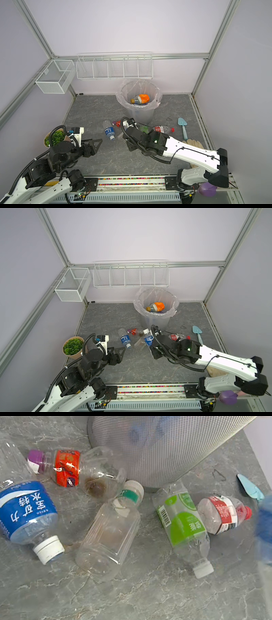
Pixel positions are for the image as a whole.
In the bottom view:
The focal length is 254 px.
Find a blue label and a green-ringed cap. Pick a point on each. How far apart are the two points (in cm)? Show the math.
Blue label: pixel (22, 508), depth ≈ 29.3 cm
Green-ringed cap: pixel (134, 490), depth ≈ 42.6 cm
Difference in the image plane ≈ 13.1 cm
Depth difference = 42.6 - 29.3 = 13.3 cm
Total distance = √(difference in the image plane² + depth difference²) = √(13.1² + 13.3²) = 18.7 cm
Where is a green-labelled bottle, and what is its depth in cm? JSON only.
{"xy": [182, 520], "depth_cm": 43.5}
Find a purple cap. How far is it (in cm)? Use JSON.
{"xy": [35, 457], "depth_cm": 36.5}
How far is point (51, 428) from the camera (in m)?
0.443
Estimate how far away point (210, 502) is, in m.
0.505
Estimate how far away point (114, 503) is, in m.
0.388
